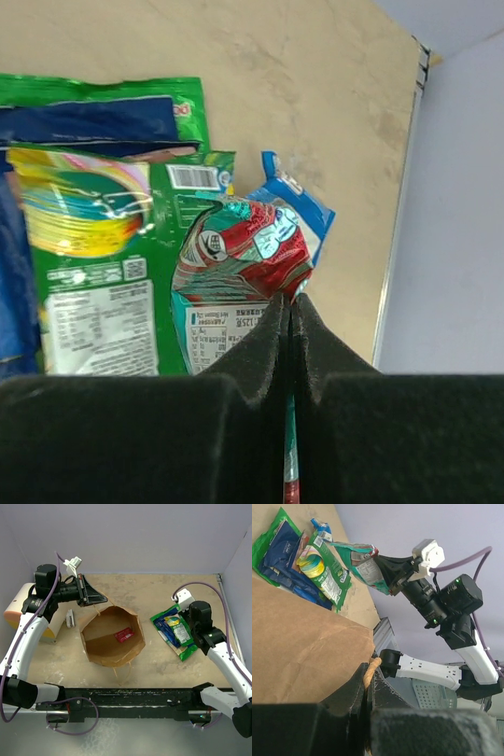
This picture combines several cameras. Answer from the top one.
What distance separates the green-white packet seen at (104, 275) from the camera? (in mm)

Roughly 244 millimetres from the viewpoint.

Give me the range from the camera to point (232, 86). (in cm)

39.8 centimetres from the camera.

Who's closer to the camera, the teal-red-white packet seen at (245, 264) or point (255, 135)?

The teal-red-white packet seen at (245, 264) is nearer.

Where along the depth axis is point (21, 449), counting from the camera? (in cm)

It's 3.3 centimetres away.

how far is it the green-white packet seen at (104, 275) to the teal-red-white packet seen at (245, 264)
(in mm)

My estimate is 125 millimetres.

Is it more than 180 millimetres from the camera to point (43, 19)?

yes

